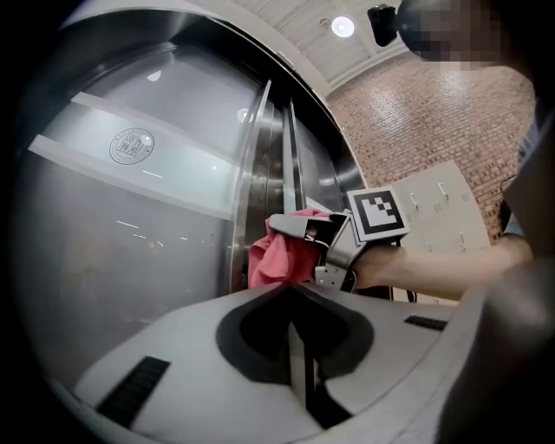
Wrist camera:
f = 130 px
**The cloth seen at (276, 259) — depth?**
17.8 cm

**Pixel (329, 169) — depth?**
115.6 cm

**Pixel (311, 212) — depth?**
20.8 cm

**Pixel (264, 152) — depth?**
52.0 cm

**Pixel (255, 169) — depth?**
45.5 cm

**Pixel (188, 162) — depth?**
30.0 cm

**Does the camera see pixel (195, 131) at a greater distance than pixel (360, 225)? Answer yes or no.**
Yes

**Determine the distance from pixel (311, 212) to pixel (329, 169).**
112.7 cm

